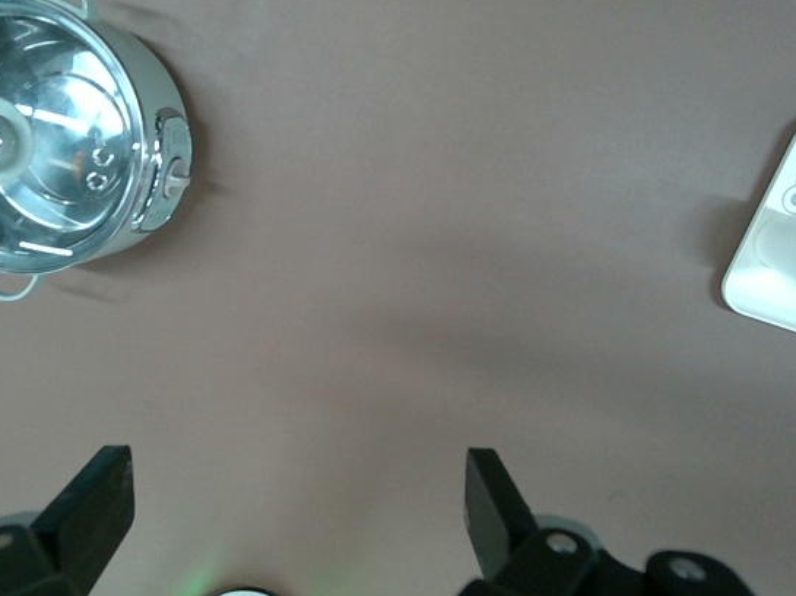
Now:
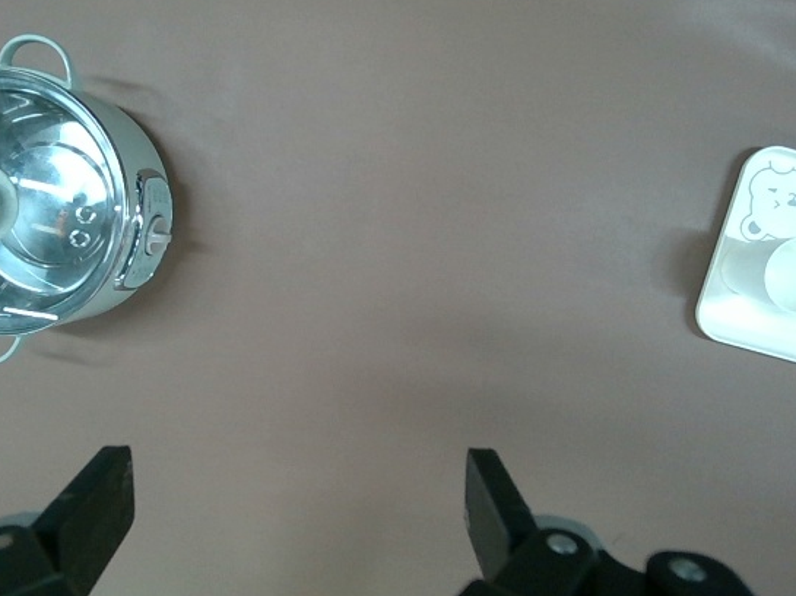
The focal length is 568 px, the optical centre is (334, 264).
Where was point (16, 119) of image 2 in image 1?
[29, 45]
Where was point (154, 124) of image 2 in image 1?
[173, 57]
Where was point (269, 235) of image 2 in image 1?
[290, 181]
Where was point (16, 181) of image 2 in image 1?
[31, 113]
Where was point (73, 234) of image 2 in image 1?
[90, 176]
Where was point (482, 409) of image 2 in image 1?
[494, 366]
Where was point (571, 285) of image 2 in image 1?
[597, 248]
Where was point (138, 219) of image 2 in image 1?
[156, 159]
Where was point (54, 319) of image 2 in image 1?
[71, 257]
